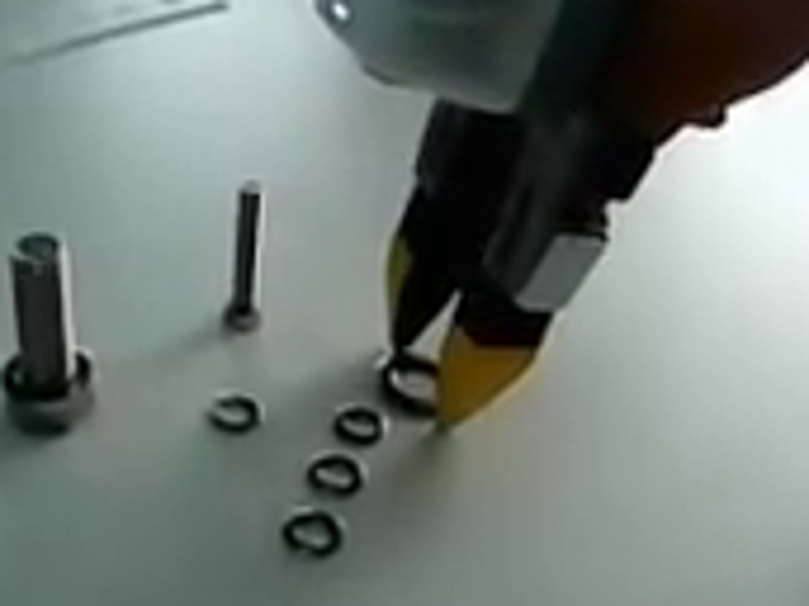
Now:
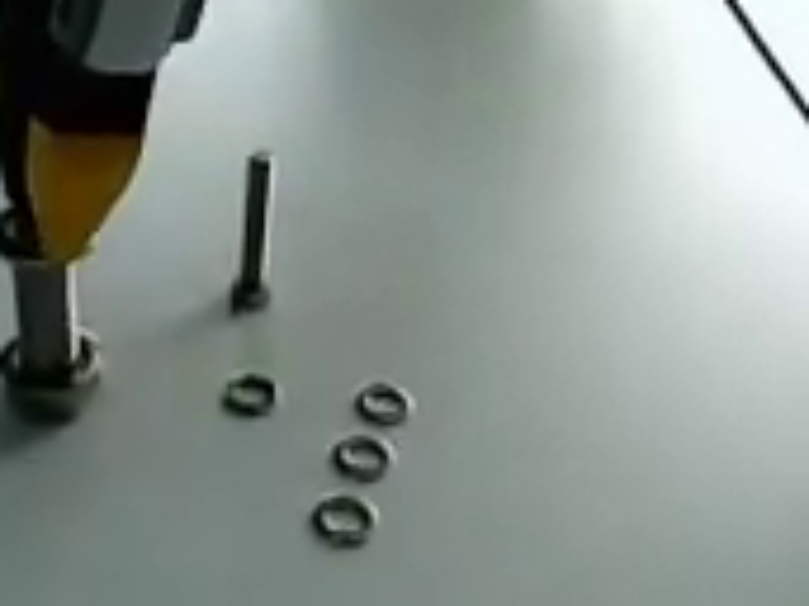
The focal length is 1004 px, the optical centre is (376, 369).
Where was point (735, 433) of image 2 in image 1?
[701, 460]
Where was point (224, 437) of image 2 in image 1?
[209, 453]
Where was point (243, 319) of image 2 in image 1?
[232, 340]
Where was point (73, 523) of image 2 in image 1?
[62, 527]
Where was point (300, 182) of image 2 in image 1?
[290, 209]
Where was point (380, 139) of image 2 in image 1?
[382, 167]
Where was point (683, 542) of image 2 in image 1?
[637, 564]
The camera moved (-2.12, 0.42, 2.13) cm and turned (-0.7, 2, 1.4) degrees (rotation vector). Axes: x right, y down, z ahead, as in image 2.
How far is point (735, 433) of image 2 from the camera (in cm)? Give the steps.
Match in image 1: (701, 460)
Lens distortion: too large to triangulate
Depth by eye ≈ 36.9 cm
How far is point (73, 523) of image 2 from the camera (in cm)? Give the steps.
Match in image 1: (62, 527)
Lens distortion: too large to triangulate
Depth by eye ≈ 29.0 cm
